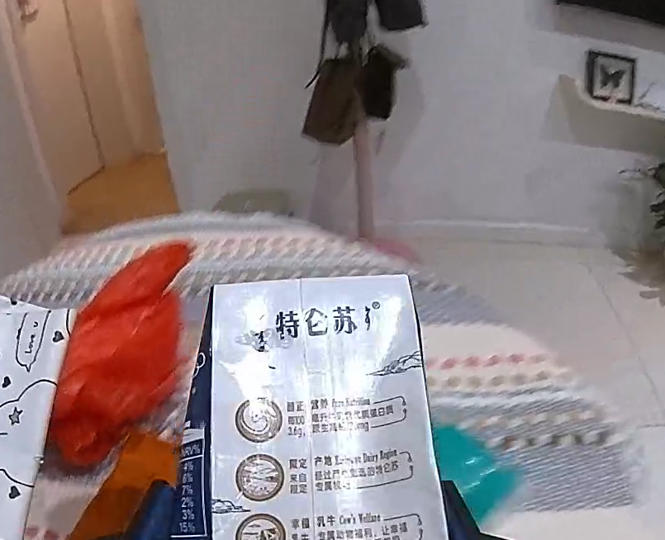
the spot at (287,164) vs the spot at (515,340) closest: The spot at (515,340)
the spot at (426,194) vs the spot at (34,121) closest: The spot at (426,194)
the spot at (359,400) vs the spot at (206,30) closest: The spot at (359,400)
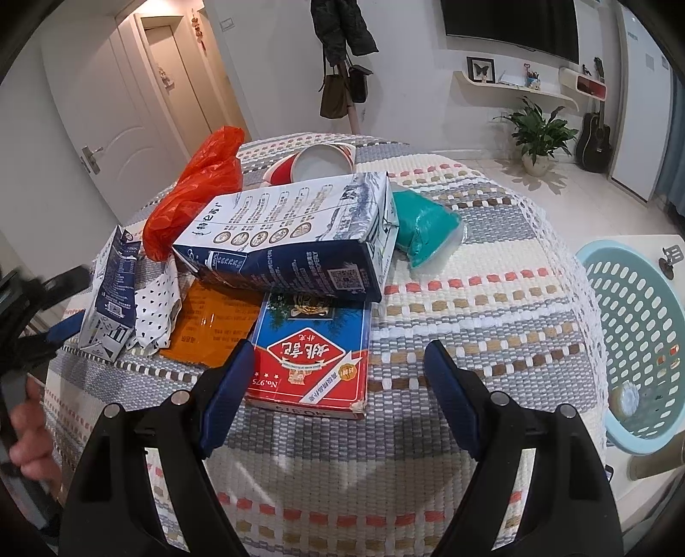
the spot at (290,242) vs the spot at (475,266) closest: The spot at (290,242)
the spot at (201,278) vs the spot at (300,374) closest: The spot at (300,374)
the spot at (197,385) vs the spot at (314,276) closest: The spot at (197,385)
